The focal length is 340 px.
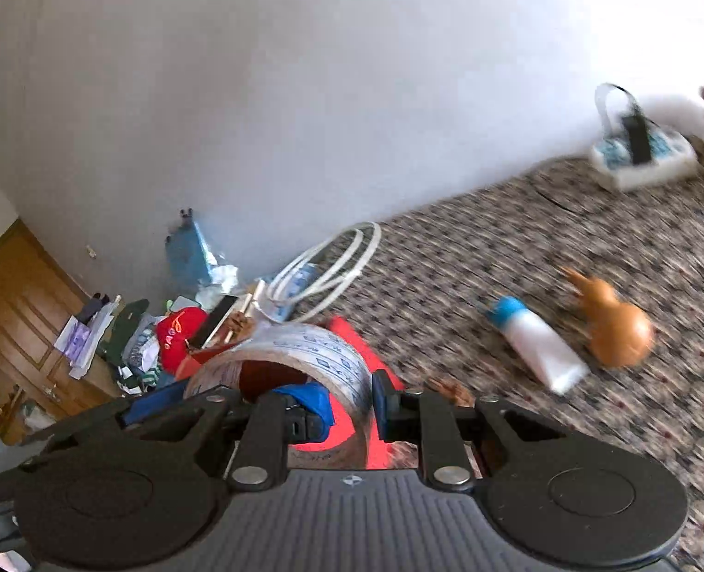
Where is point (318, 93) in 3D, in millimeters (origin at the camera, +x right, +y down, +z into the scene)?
(-62, -359, 570)

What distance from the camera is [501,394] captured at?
296 millimetres

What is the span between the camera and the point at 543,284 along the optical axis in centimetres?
35.2

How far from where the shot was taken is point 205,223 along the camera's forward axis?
0.928 m

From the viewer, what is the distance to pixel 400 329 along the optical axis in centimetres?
44.8

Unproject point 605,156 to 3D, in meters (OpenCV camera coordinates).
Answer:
(0.363, -0.188, 0.371)

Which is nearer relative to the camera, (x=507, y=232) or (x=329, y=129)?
(x=507, y=232)

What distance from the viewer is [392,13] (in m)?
0.420

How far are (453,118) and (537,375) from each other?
1.448ft

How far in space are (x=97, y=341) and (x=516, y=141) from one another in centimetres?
137.2

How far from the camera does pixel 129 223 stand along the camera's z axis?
1.079m

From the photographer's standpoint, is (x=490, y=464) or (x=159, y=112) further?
(x=159, y=112)

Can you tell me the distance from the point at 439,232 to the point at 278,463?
1.746 feet

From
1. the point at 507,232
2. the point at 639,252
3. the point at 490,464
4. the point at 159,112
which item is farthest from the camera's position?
the point at 159,112

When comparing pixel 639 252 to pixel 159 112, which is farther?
pixel 159 112

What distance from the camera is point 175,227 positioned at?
3.266 ft

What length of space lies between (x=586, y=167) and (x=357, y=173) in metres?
0.433

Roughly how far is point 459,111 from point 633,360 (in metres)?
0.467

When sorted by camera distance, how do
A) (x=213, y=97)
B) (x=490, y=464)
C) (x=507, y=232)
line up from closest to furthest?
(x=490, y=464)
(x=507, y=232)
(x=213, y=97)

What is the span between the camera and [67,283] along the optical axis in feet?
6.129

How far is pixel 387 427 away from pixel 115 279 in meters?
1.862

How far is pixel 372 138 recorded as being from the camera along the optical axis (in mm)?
605

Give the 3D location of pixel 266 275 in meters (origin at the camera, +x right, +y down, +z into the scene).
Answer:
(-0.247, -0.031, 0.983)
